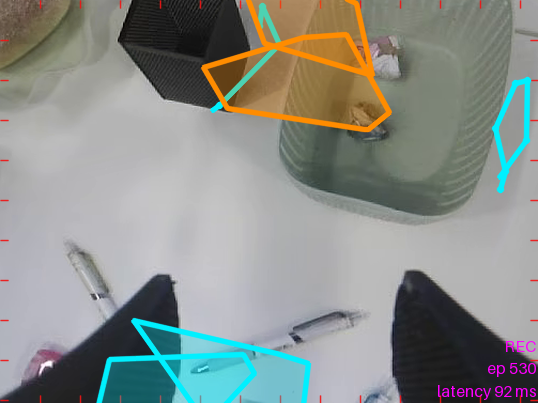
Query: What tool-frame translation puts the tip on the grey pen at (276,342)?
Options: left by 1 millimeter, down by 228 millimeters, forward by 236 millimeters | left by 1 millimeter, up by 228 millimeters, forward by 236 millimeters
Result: left by 1 millimeter, down by 228 millimeters, forward by 236 millimeters
